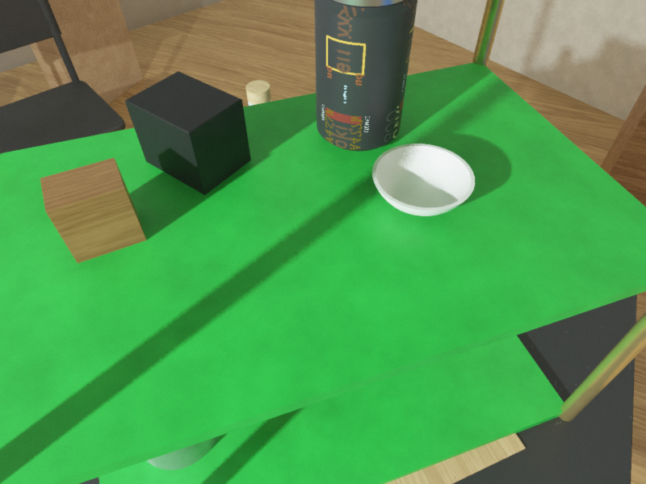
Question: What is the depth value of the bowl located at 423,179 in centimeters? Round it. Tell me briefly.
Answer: Approximately 41 centimeters.

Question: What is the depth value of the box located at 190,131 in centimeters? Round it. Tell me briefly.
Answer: Approximately 35 centimeters.

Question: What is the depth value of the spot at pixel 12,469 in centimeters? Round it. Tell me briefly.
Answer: Approximately 26 centimeters.

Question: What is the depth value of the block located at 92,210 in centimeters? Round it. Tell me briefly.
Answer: Approximately 33 centimeters.

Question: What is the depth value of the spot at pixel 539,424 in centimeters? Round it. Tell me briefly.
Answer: Approximately 55 centimeters.

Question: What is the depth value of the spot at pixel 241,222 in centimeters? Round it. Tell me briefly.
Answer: Approximately 38 centimeters.

